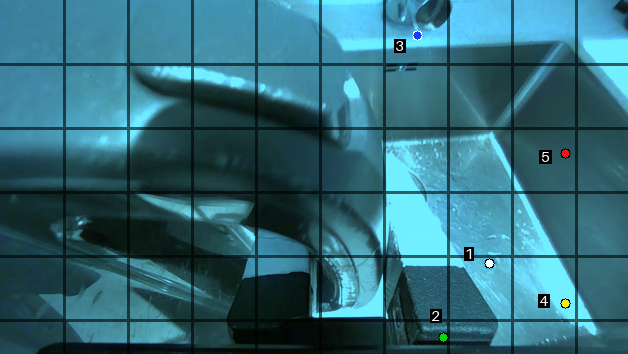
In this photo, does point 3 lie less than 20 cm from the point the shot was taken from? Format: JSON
{"estimate": false}

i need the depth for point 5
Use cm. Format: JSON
{"estimate_cm": 42.8}

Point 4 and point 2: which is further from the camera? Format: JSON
{"estimate": "point 4"}

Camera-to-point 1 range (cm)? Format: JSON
{"estimate_cm": 43.9}

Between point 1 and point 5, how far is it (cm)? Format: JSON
{"estimate_cm": 18.1}

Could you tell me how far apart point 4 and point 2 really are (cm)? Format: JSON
{"estimate_cm": 48.3}

